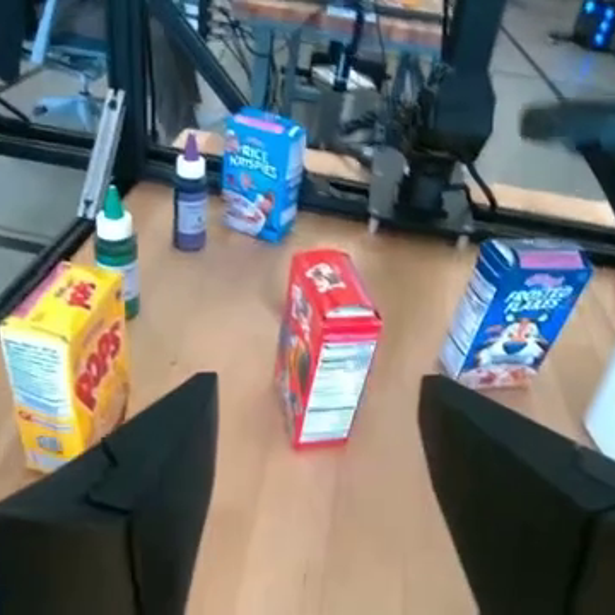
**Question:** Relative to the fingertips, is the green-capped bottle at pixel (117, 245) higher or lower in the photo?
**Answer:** Higher

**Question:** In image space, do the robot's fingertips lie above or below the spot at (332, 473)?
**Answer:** Above

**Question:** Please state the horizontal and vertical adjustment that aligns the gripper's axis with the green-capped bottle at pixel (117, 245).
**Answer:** Left 134 mm and down 56 mm

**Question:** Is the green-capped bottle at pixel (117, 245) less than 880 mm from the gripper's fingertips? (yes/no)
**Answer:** Yes

